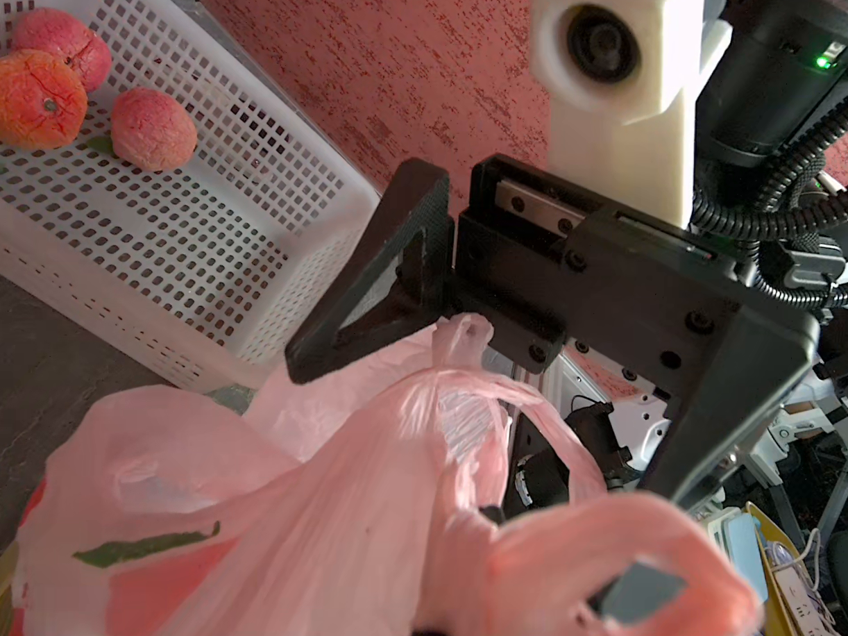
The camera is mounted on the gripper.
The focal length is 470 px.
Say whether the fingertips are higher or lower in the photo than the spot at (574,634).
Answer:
Higher.
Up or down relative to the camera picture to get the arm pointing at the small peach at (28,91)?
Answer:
Up.
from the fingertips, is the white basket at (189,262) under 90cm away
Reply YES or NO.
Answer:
YES.
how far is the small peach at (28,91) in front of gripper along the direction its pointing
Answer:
28.5cm.
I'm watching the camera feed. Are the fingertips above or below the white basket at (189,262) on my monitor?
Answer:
Below.
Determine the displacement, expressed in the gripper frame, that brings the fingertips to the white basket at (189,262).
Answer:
25.2cm to the left / 9.7cm down / 31.1cm forward.
